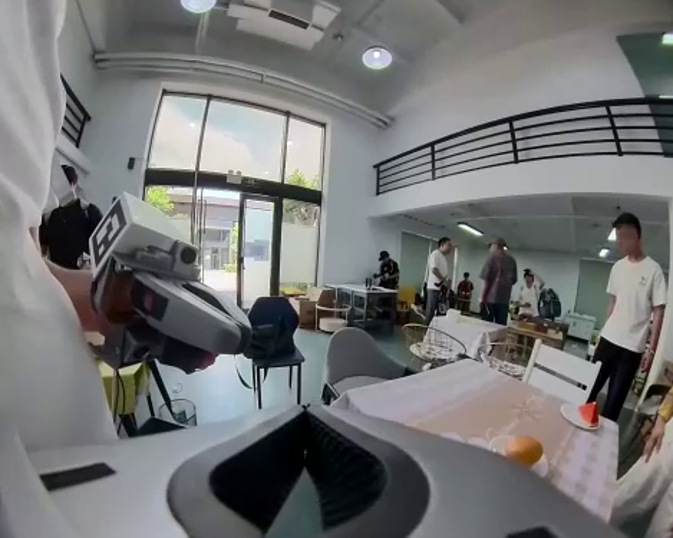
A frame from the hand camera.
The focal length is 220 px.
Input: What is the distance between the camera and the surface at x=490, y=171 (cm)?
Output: 293.4 centimetres.
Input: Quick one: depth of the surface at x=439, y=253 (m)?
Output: Maybe 3.309 metres.
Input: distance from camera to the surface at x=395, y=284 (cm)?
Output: Somewhere near 457.6 centimetres.
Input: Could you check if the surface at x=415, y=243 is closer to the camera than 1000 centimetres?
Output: yes
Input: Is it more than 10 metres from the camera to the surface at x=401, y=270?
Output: no
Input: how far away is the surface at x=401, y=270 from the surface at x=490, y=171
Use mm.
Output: That's roughly 2925 millimetres.
